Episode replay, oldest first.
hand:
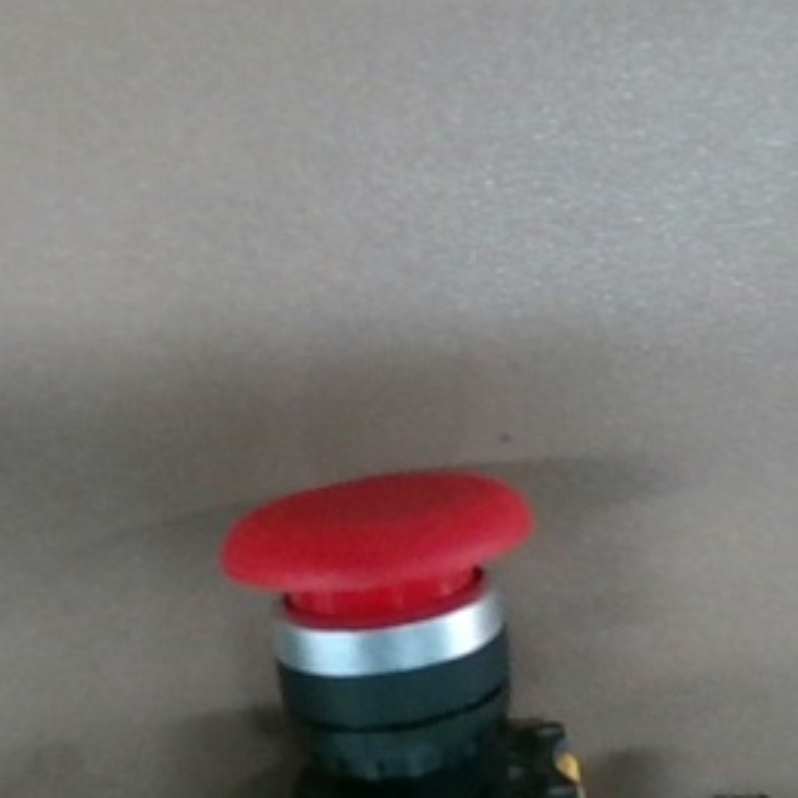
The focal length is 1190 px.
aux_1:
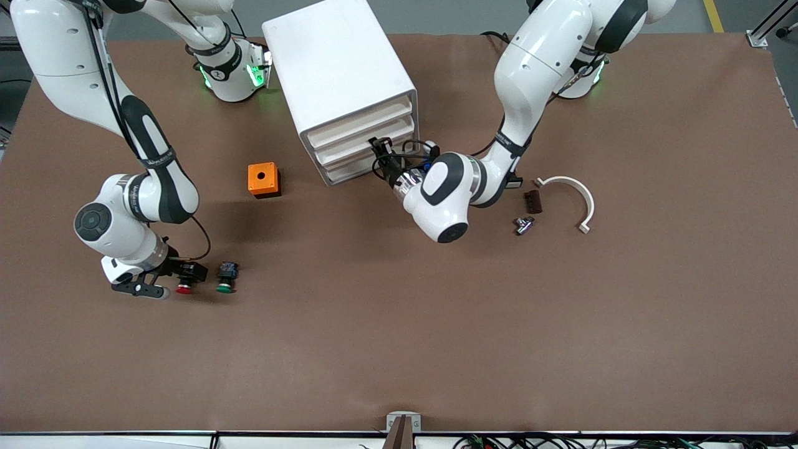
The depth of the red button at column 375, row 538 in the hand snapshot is 15 cm.
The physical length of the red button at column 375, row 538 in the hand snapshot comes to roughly 4 cm.
